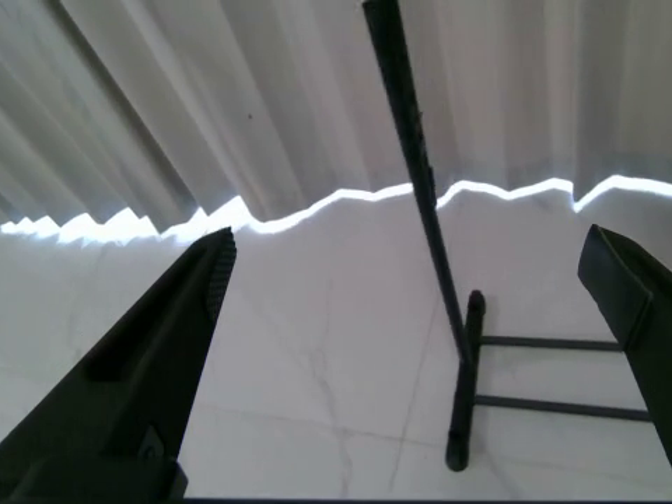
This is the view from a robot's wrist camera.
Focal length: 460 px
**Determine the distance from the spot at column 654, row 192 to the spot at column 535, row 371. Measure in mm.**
587 mm.

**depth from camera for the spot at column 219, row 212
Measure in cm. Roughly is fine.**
152 cm.

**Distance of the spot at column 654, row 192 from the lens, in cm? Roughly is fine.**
107 cm.

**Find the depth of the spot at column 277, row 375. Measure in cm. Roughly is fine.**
107 cm.

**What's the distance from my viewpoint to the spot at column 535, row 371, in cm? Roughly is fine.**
88 cm.

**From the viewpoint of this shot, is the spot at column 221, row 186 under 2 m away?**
Yes.

